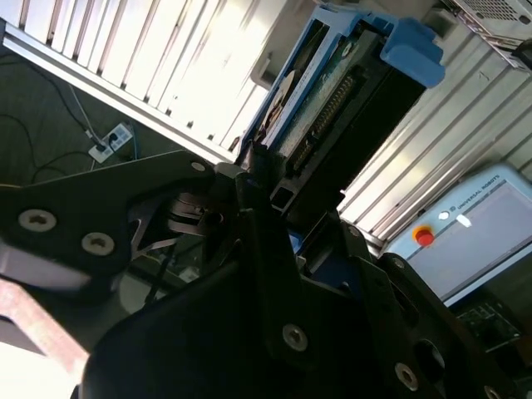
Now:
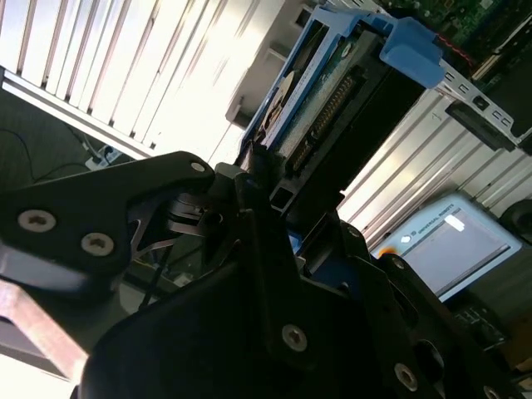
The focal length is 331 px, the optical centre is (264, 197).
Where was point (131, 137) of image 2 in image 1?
[145, 102]
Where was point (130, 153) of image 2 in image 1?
[143, 120]
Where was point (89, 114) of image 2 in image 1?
[99, 75]
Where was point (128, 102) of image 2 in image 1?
[142, 61]
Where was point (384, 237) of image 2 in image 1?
[418, 215]
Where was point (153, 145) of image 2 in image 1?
[169, 112]
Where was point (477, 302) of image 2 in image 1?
[493, 297]
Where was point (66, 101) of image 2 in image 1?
[74, 61]
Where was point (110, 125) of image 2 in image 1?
[122, 89]
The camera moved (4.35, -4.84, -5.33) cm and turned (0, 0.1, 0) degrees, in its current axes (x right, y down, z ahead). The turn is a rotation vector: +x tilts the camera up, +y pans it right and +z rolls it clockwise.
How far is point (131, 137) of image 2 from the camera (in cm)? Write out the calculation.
Same point in image 1: (145, 102)
Lens distortion: small
Corrected for the turn = (145, 102) rotated by (0, -0.1, 0) degrees = (144, 102)
Parallax in y = 102 − 137 = -35 px
Pixels from centre = 102 − 197 = -95 px
Depth = (focal length × move down − pixels from centre × move ahead) ÷ parallax = (331 × (-4.84) − (-95) × (-5.33)) ÷ (-35) = (-1602.04 − 506.35) ÷ (-35) = -2108.39 ÷ (-35) = 60.2 cm
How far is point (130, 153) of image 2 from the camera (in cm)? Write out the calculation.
Same point in image 1: (143, 120)
Lens distortion: small
Corrected for the turn = (143, 120) rotated by (0, -0.1, 0) degrees = (142, 120)
Parallax in y = 120 − 153 = -33 px
Pixels from centre = 120 − 197 = -77 px
Depth = (focal length × move down − pixels from centre × move ahead) ÷ parallax = (331 × (-4.84) − (-77) × (-5.33)) ÷ (-33) = (-1602.04 − 410.41) ÷ (-33) = -2012.45 ÷ (-33) = 61.0 cm
